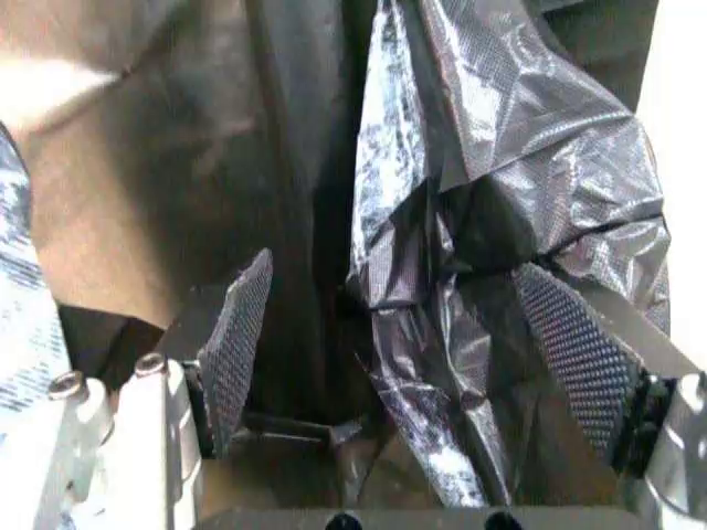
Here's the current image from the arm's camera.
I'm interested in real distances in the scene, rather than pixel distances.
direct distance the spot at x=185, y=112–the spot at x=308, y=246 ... 3.2 inches.
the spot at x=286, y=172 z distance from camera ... 7.4 inches.
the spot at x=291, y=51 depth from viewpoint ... 6.6 inches.
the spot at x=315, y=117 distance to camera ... 7.1 inches.
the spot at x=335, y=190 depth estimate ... 7.7 inches.
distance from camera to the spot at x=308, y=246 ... 8.0 inches.
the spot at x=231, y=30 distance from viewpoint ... 6.5 inches.
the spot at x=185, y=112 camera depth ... 7.0 inches.
